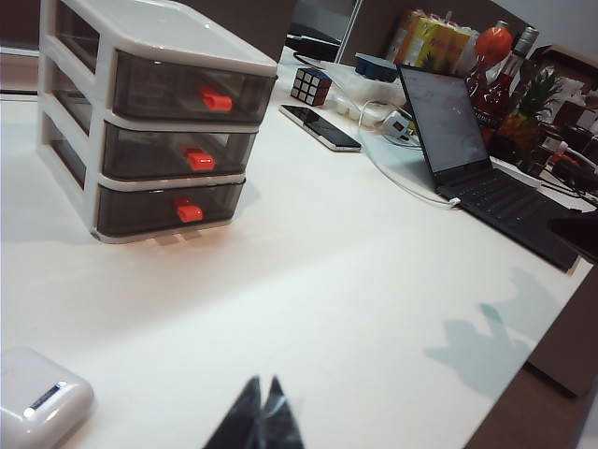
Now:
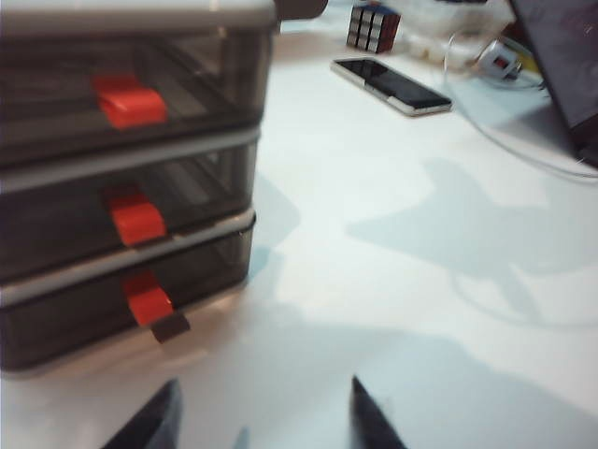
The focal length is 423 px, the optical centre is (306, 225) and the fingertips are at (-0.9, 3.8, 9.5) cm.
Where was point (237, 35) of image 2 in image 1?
[253, 78]
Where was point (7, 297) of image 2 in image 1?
[130, 186]
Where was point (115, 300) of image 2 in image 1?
[169, 208]
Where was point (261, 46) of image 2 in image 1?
[267, 86]
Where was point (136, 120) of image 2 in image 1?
[219, 107]
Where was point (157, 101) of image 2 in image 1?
[229, 101]
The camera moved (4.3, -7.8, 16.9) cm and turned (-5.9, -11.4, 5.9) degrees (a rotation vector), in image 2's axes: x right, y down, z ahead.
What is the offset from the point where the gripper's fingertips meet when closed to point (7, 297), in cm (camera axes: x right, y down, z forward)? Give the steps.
Match in image 1: (130, 186)
Lens distortion: small
Corrected for the turn = (130, 186) rotated by (5.9, 11.4, -5.9) degrees = (216, 159)
Parallax in x = 216 - 7 = 209 px
Pixels from centre = 216 - 306 = -90 px
Depth = (focal length × move right - pixels from centre × move ahead) / parallax = (423 × 4.3 - (-90) × 16.9) / 209 = (1818.9 - (-1521)) / 209 = 3339.9 / 209 = 16.0 cm
Right of the camera = (x - centre x) × depth / focal length = (7 - 306) × 16.0 / 423 = -11.3 cm
Down from the camera = (y - centre y) × depth / focal length = (297 - 225) × 16.0 / 423 = 2.7 cm
Offset = (right, down, depth) - fingertips = (-11.3, 2.7, 16.0) - (-0.9, 3.8, 9.5) = (-10.4, -1.1, 6.5) cm
Between the fingers? no
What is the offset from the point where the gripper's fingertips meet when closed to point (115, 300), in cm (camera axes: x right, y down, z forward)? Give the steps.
Match in image 1: (169, 208)
Lens distortion: small
Corrected for the turn = (169, 208) rotated by (5.9, 11.4, -5.9) degrees = (254, 175)
Parallax in x = 254 - 115 = 139 px
Pixels from centre = 254 - 306 = -52 px
Depth = (focal length × move right - pixels from centre × move ahead) / parallax = (423 × 4.3 - (-52) × 16.9) / 139 = (1818.9 - (-878.8)) / 139 = 2697.7 / 139 = 19.4 cm
Right of the camera = (x - centre x) × depth / focal length = (115 - 306) × 19.4 / 423 = -8.8 cm
Down from the camera = (y - centre y) × depth / focal length = (300 - 225) × 19.4 / 423 = 3.4 cm
Offset = (right, down, depth) - fingertips = (-8.8, 3.4, 19.4) - (-0.9, 3.8, 9.5) = (-7.9, -0.4, 9.9) cm
Between the fingers? no
